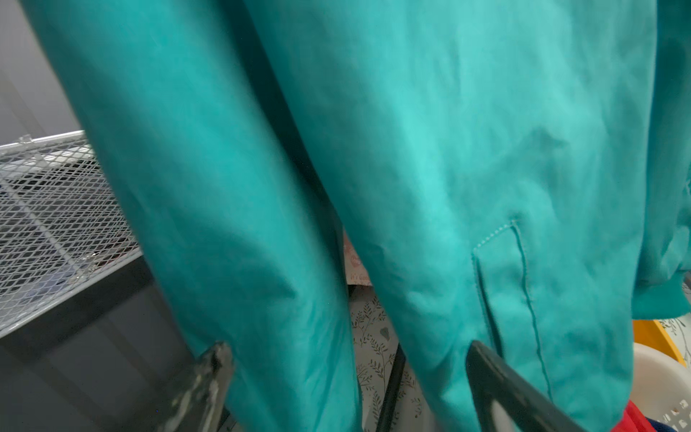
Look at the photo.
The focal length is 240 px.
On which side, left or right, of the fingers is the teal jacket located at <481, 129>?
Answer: Right.
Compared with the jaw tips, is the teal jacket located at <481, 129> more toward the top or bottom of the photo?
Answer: Top.
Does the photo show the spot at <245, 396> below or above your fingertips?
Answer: Below.
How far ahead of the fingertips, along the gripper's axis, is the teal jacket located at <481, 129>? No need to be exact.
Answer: 2 cm.
